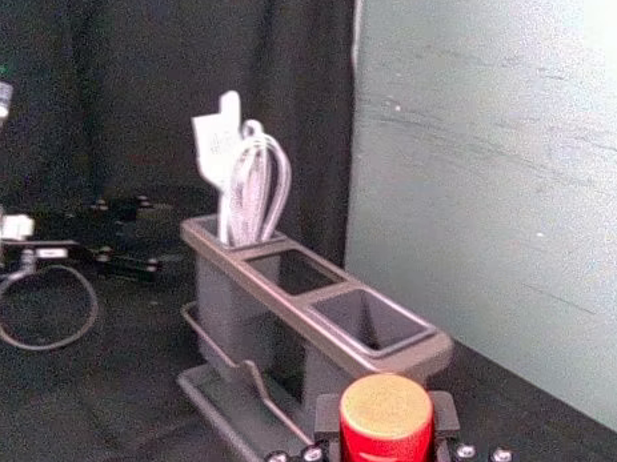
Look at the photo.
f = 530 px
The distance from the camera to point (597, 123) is 69.4 centimeters.
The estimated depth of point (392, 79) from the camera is 96.3 centimeters.
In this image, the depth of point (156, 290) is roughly 64.0 centimeters.
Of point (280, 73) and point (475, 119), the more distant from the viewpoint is point (280, 73).
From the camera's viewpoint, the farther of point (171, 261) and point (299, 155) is point (299, 155).
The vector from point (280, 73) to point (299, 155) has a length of 16.9 centimeters.
